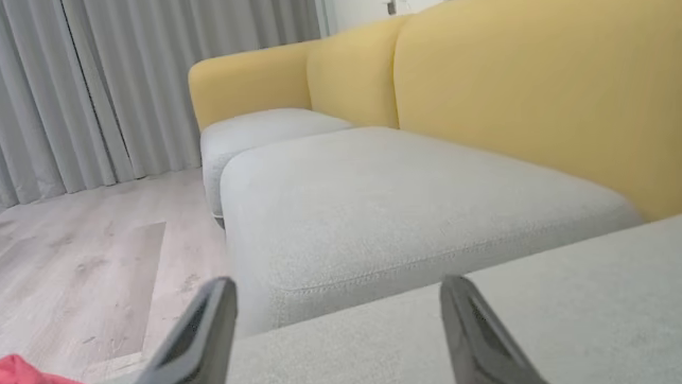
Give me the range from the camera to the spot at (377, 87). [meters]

around 1.801 m

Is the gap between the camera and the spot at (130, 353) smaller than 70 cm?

nope

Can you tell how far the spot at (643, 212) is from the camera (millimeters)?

around 775 mm

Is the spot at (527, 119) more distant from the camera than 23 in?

yep

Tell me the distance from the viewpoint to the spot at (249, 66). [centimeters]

around 280.3 cm

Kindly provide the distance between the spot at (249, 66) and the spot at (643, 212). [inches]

around 91.8 in

